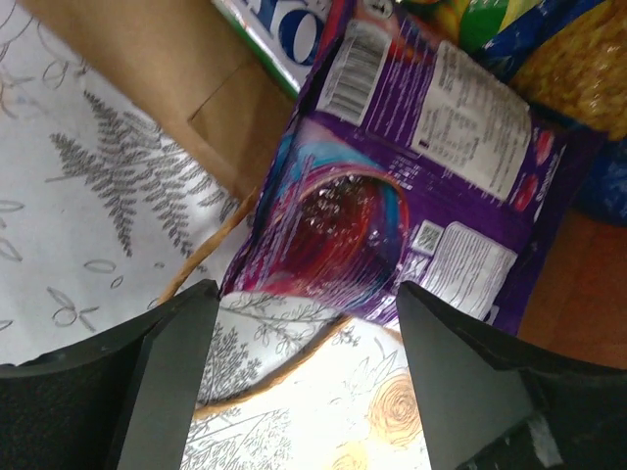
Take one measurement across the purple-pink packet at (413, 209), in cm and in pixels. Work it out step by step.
Real span ≈ 11.6 cm
Opposite edges: (370, 319), (472, 62)
Span in the image = √((472 - 370)² + (319 - 62)²) = 277 px
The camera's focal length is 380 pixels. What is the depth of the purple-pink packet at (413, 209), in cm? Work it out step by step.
Depth = focal length × real span / span in the image = 380 × 11.6 / 277 = 15.9 cm
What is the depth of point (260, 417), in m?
0.165
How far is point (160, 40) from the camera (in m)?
0.144
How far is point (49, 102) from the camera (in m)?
0.132
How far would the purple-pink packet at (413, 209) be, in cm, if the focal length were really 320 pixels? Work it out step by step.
Depth = focal length × real span / span in the image = 320 × 11.6 / 277 = 13.4 cm
